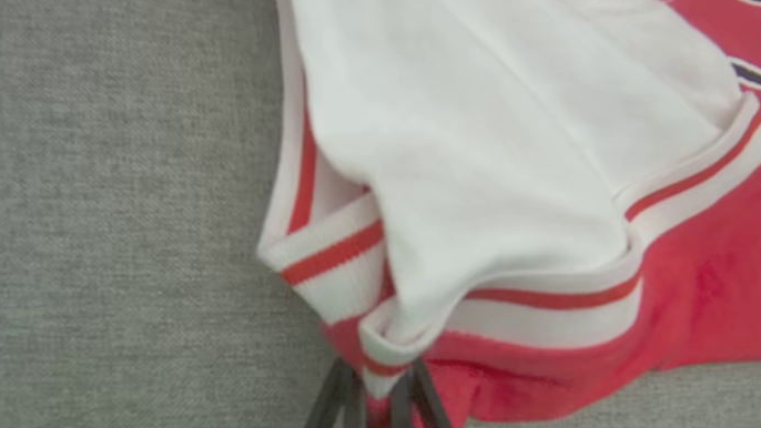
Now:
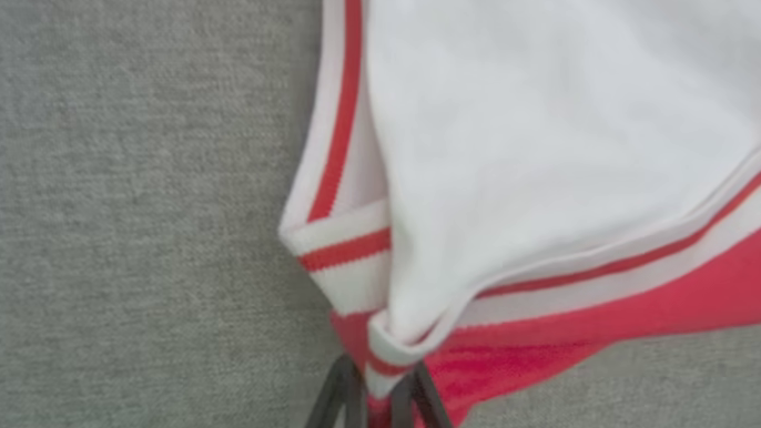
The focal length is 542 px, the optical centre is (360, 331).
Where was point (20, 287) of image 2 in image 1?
out of view
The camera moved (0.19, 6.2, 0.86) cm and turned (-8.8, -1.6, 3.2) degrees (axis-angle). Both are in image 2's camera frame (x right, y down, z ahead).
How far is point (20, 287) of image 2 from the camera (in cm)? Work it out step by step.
Match in image 1: out of view, so can't triangulate
Depth by eye ≈ 11.3 cm
